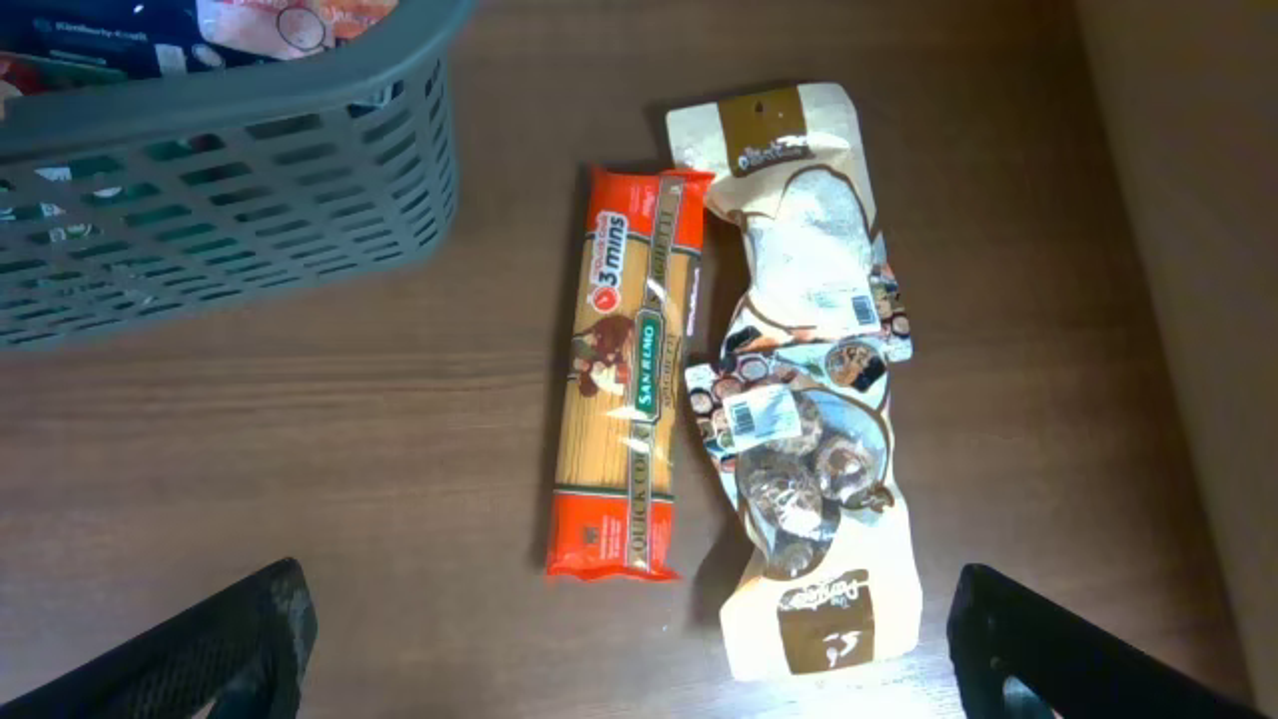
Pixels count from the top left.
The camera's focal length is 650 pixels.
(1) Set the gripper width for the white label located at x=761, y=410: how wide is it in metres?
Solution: Best guess: 0.048 m.
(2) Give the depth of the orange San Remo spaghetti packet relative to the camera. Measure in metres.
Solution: Roughly 0.459 m.
